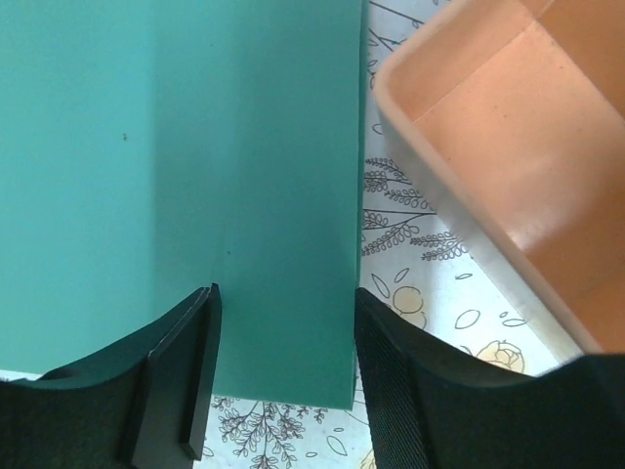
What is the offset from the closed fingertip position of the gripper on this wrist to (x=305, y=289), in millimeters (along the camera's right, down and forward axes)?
(7, 0, 7)

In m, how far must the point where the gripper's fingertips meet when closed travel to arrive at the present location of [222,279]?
0.028

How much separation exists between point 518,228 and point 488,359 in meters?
0.047

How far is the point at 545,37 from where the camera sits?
0.439ft

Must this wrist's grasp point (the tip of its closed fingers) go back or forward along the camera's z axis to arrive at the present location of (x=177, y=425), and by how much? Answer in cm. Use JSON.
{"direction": "back", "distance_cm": 6.0}

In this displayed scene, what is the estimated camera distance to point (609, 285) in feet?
0.448

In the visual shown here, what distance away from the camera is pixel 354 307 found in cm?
15.4

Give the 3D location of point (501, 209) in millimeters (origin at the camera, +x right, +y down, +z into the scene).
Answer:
(62, -8, 142)

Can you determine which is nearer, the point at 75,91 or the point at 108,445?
the point at 108,445

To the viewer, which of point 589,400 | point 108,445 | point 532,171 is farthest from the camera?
point 532,171

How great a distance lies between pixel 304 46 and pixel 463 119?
6.0 centimetres

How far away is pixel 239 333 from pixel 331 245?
0.050m

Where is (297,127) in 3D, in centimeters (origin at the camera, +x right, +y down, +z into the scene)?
(-0.6, -3.8, 15.1)

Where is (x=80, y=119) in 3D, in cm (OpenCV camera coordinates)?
(-9.3, -4.6, 16.3)

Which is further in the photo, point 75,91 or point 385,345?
point 75,91

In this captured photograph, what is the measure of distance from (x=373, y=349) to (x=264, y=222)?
0.068m

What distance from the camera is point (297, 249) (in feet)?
0.509

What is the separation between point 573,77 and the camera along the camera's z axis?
0.134 m

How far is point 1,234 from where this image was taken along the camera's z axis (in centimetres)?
17.4

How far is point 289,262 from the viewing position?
0.512 feet

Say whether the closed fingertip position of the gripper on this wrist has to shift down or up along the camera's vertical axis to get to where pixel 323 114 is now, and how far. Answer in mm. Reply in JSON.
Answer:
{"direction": "up", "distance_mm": 62}

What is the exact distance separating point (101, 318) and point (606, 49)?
0.195m

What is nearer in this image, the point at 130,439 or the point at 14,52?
the point at 130,439

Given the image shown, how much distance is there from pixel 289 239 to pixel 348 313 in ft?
0.113

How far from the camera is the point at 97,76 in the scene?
16.1 centimetres

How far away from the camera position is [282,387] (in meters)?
0.161

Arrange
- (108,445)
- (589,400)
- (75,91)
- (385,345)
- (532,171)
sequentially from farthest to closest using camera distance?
(75,91), (532,171), (385,345), (108,445), (589,400)
